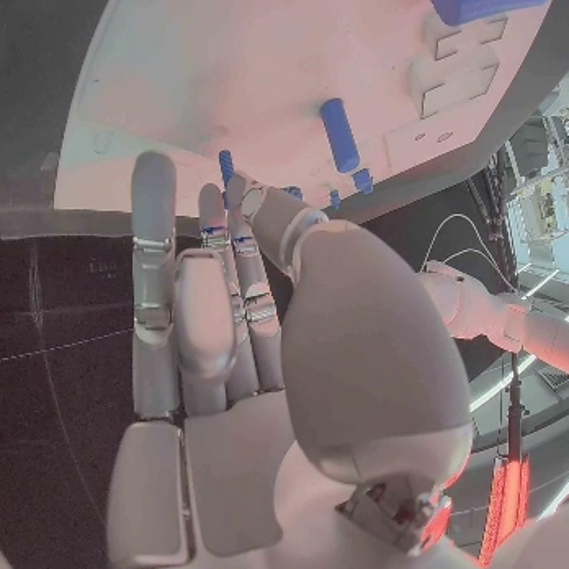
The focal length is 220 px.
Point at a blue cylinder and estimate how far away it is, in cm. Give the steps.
Pixel: (334, 116)
Edges: (329, 100), (350, 170)
Span in pixels = √((350 - 329)² + (170 - 100)²) = 73 px
Actual span ≈ 4.4 cm
Distance from the camera = focal length · actual span / span in pixels = 220 · 4.4 / 73 = 13.3 cm
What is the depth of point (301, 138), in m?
0.182
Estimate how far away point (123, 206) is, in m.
0.169
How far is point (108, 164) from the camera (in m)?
0.115
